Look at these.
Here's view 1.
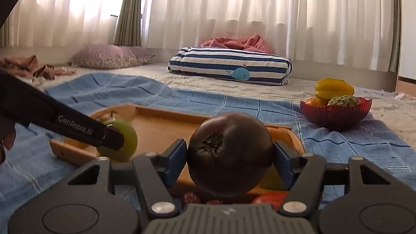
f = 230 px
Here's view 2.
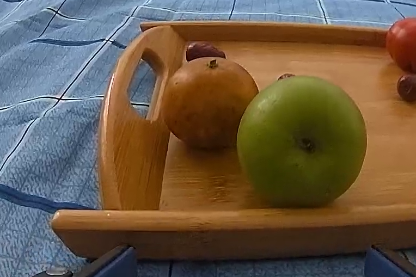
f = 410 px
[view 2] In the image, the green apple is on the right.
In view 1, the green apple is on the left.
